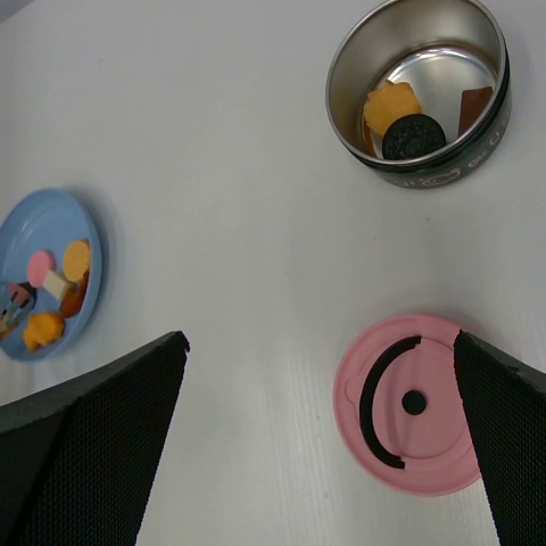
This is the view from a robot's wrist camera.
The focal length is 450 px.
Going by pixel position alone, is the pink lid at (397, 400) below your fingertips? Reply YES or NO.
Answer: YES
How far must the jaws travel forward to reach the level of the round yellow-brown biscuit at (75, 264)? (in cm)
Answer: 24.3 centimetres
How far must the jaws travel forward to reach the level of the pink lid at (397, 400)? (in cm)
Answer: 5.3 centimetres
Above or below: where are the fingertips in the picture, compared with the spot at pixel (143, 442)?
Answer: Above
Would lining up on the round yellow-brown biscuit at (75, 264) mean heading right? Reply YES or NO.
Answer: NO
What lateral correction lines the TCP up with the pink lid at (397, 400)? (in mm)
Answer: Right by 53 millimetres
